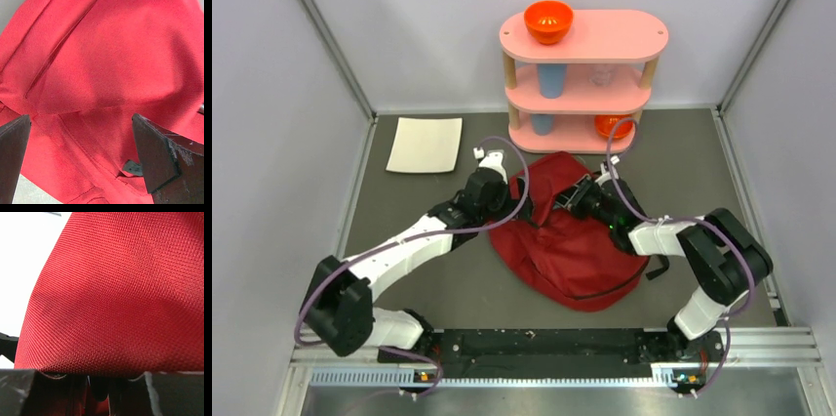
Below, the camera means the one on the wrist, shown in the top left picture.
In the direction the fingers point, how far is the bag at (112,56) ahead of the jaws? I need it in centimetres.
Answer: 6.6 centimetres forward.
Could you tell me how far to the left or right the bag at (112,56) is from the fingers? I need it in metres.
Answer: 0.033 metres right or so.
